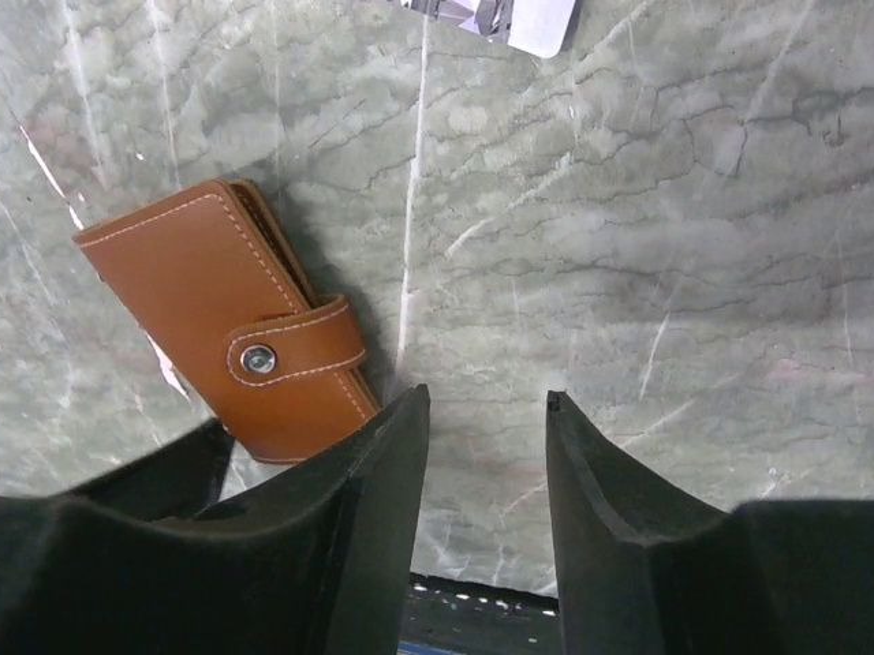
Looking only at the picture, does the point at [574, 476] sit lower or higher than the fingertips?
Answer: lower
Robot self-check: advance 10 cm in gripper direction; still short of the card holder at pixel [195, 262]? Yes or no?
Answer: no
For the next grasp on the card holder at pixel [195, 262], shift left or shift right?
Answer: left
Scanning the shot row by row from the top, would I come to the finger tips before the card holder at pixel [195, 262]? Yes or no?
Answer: no
